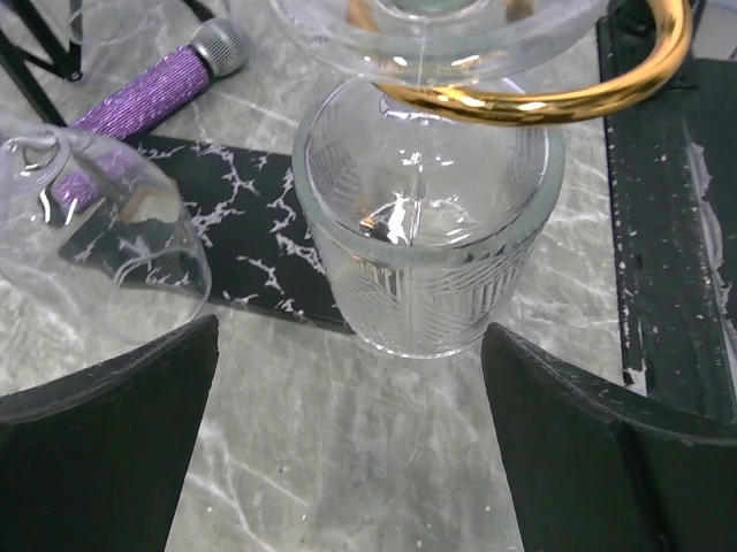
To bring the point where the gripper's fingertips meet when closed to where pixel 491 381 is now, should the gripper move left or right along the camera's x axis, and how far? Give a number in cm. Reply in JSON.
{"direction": "right", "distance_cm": 4.4}

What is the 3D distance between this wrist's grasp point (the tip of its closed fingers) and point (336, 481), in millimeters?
163

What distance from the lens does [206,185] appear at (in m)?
0.373

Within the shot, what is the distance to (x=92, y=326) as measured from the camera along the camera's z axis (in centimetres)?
33.4

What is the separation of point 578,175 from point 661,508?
364 mm

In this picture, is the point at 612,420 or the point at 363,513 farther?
the point at 363,513

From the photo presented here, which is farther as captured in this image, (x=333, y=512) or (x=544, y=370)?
(x=333, y=512)

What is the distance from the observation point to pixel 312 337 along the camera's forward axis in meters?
0.321

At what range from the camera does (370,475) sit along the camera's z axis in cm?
27.4

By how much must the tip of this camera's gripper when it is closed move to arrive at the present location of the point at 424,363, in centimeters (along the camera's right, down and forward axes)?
(4.5, 4.0, 15.7)

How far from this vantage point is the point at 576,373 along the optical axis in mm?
100

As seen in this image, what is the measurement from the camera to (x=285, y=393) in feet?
0.990

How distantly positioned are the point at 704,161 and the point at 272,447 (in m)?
0.405

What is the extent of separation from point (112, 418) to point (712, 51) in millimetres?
576

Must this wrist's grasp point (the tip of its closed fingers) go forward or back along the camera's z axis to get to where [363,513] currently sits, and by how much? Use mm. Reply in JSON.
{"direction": "forward", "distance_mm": 115}

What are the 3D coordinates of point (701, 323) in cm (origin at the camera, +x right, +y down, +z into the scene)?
(22.9, 3.1, 30.5)

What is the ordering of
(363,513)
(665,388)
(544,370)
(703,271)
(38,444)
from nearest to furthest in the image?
(38,444)
(544,370)
(363,513)
(665,388)
(703,271)

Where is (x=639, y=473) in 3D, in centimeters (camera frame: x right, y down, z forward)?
(3.9, 2.8, 6.3)

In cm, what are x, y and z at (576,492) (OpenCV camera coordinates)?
(3.8, 3.9, 8.2)

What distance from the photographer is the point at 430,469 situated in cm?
27.3

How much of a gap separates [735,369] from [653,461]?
11.90 inches

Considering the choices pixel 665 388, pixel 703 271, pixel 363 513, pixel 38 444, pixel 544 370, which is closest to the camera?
pixel 38 444

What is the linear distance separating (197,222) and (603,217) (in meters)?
0.321

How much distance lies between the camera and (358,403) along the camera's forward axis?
29.6 centimetres

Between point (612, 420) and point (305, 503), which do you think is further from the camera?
point (305, 503)

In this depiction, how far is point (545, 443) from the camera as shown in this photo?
0.315 ft

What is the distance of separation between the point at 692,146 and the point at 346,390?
13.91 inches
